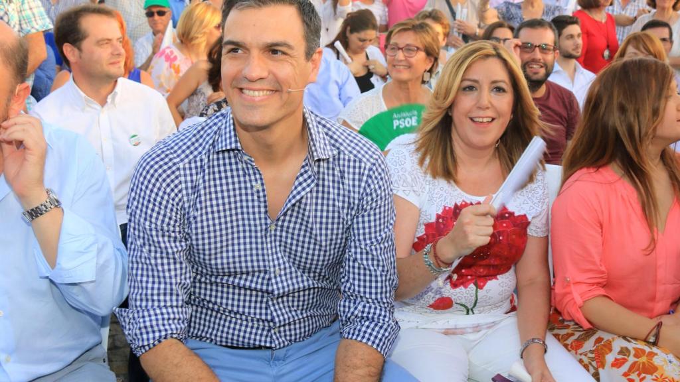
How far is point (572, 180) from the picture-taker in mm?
2924

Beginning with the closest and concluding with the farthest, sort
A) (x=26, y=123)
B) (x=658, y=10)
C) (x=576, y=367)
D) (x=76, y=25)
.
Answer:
(x=26, y=123)
(x=576, y=367)
(x=76, y=25)
(x=658, y=10)

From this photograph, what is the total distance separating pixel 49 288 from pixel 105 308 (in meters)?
0.20

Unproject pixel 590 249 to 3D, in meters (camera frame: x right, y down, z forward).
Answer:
(0.99, 0.23, 2.76)

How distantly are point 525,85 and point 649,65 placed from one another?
50 cm

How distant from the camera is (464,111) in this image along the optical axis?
119 inches

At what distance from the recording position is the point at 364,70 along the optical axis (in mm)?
7125

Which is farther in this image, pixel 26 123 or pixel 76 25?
pixel 76 25

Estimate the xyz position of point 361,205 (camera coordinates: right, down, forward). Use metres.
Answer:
(0.07, 0.05, 2.39)

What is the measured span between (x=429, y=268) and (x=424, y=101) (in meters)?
2.73

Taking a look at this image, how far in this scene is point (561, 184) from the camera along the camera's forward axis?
3.04m

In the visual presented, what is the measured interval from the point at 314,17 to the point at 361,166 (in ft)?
1.76

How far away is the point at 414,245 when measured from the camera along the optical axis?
9.49ft

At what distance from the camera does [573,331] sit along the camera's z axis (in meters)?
2.89

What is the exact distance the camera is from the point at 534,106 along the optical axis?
3.11m

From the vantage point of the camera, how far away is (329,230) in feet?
7.82

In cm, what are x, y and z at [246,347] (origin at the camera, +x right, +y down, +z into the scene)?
(-32, 54, 240)

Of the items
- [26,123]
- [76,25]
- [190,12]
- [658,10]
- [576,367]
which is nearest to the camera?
[26,123]

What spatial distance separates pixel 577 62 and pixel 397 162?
519cm

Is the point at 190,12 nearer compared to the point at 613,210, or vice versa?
the point at 613,210

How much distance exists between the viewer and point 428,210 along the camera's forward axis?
2.87 m

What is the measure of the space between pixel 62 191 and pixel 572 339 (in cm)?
205
